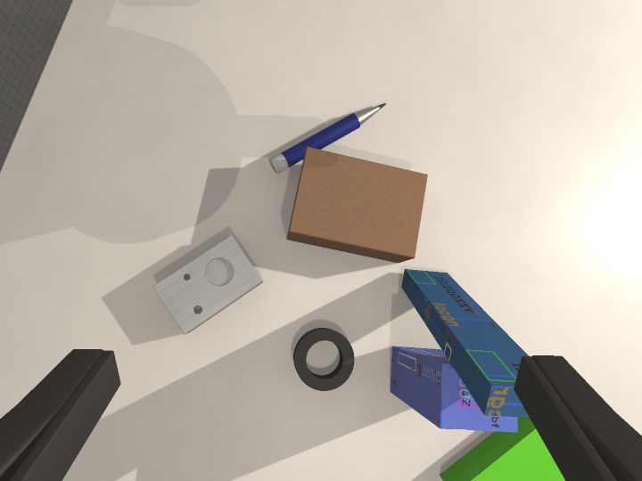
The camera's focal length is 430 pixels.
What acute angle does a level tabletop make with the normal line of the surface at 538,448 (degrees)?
90°
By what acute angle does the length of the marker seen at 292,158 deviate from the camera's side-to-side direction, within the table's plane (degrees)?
32°
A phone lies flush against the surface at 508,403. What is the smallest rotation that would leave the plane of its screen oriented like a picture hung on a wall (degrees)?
65°
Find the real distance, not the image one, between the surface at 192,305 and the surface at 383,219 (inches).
6.9 in
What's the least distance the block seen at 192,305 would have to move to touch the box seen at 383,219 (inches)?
1.5 in
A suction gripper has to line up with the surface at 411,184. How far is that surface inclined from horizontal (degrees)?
0°
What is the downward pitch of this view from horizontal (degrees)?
79°
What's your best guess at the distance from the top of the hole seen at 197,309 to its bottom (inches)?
0.4 in
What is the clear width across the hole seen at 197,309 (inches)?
0.3 in
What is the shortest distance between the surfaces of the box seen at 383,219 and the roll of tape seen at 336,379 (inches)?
2.8 in
